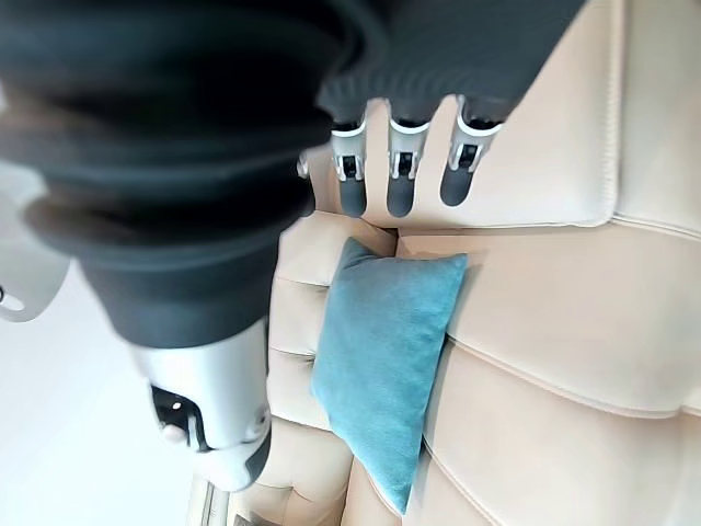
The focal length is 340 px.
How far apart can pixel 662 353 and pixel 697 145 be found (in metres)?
0.192

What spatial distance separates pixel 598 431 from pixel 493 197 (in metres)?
0.267

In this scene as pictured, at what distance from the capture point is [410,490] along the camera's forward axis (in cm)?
55.8

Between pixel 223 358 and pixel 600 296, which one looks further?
pixel 600 296

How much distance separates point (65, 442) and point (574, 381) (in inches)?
48.46

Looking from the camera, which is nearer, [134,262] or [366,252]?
[134,262]

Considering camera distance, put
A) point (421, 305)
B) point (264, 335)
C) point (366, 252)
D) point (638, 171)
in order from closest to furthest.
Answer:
point (264, 335), point (638, 171), point (421, 305), point (366, 252)

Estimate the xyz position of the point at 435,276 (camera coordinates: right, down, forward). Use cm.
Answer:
(15.3, -0.4, 52.0)

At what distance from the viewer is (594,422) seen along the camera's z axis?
347mm

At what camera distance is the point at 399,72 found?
6.9 centimetres

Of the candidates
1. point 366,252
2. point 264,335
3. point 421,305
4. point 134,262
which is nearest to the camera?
point 134,262

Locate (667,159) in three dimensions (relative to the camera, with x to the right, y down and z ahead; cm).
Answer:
(29.9, -10.8, 30.7)

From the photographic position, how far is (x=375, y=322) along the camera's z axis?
0.585 meters

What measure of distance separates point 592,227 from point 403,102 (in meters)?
0.367

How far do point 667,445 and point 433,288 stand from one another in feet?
0.987

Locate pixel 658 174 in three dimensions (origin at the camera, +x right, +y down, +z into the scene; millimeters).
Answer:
(294, -95, 312)

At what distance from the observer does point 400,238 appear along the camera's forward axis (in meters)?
0.704

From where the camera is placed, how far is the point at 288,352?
90.4 cm

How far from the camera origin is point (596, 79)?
0.941 feet

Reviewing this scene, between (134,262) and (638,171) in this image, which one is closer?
(134,262)

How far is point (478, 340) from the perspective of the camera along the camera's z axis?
1.555 feet

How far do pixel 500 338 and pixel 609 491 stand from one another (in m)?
0.179

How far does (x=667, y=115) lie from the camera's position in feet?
0.989
